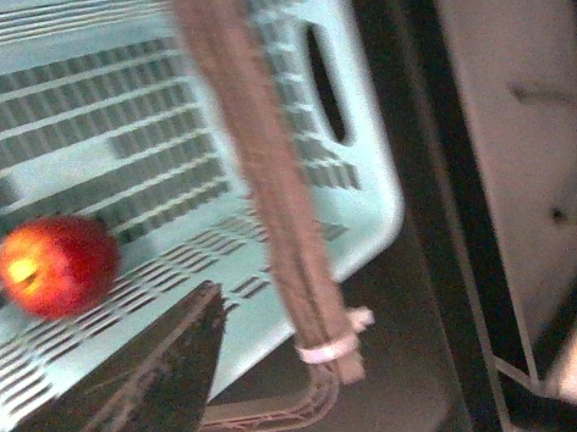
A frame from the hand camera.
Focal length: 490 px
Query: sideways move needed to align with the apple located at (58,261)?
[a] right 23 centimetres [b] left 23 centimetres
Result: [b]
Query: The basket located at (93,120) right of the gripper?
[a] No [b] Yes
Result: [a]
Query: Given the gripper's current pointing direction, how far ahead of the fingertips is the basket located at (93,120)?
[a] 17 centimetres [b] 33 centimetres [c] 118 centimetres [d] 62 centimetres
Result: [b]
